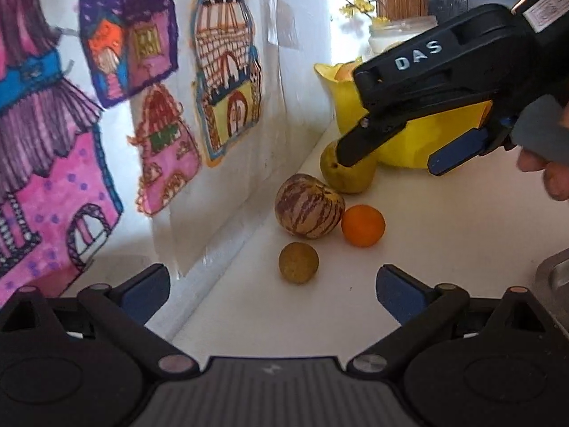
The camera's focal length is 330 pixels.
Side to side, the width of the purple-striped round fruit seen at 309,205 is about 5.0 cm.
The photo places the small brown round fruit seen at 298,262 at a depth of 20.8 cm.
The camera depth at the purple-striped round fruit seen at 309,205 is 23.5 cm.
